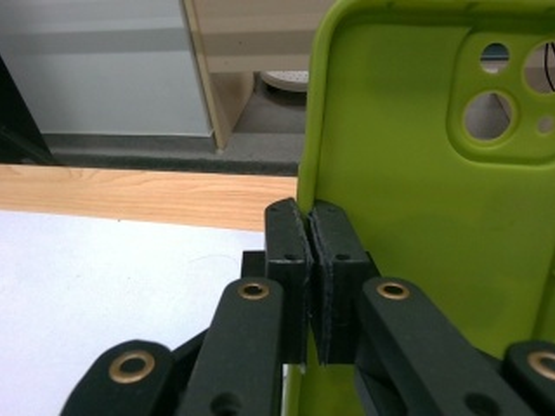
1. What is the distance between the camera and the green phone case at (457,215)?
107mm.
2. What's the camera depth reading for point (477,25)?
90mm.
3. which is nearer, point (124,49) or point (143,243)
Point (143,243).
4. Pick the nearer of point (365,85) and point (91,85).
Point (365,85).
